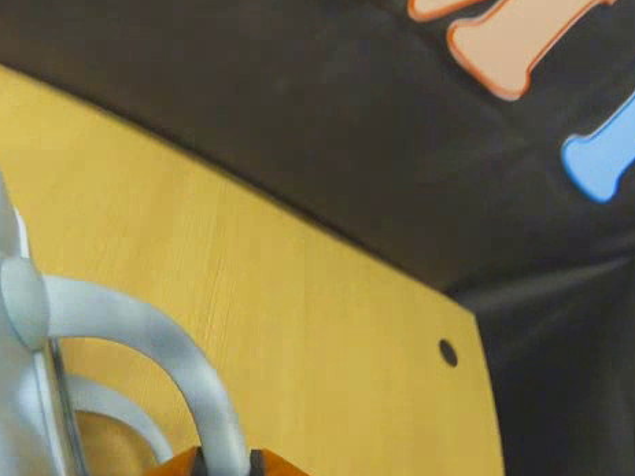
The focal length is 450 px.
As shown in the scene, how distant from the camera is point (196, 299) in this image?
41.5 centimetres

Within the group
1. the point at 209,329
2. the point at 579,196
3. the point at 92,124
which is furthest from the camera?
the point at 579,196

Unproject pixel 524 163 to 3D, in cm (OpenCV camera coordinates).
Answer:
(28.2, -11.7, 54.1)

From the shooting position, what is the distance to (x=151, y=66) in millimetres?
435

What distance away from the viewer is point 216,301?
43.0 cm

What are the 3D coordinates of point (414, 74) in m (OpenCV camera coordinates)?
(0.113, -0.204, 0.449)

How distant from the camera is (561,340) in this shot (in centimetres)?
71.7

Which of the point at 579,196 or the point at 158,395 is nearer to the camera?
the point at 158,395

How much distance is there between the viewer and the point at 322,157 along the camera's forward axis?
541mm

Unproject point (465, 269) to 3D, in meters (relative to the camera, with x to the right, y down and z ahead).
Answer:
(0.248, 0.054, 0.699)

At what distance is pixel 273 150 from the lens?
0.533 metres

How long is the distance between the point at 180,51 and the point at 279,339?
371mm

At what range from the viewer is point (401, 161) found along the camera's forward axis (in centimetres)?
54.3

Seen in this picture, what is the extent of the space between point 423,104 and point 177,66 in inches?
10.97

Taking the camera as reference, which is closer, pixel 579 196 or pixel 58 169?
pixel 58 169

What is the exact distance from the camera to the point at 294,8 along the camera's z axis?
1.269 feet

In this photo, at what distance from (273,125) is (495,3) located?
30.7cm

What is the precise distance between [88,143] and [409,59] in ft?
1.243

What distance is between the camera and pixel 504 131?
1.656 feet

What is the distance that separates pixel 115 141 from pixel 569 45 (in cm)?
56.6

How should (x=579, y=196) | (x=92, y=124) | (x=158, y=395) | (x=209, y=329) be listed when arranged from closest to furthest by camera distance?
(x=158, y=395) → (x=209, y=329) → (x=92, y=124) → (x=579, y=196)

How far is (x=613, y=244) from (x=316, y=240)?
1.729 ft
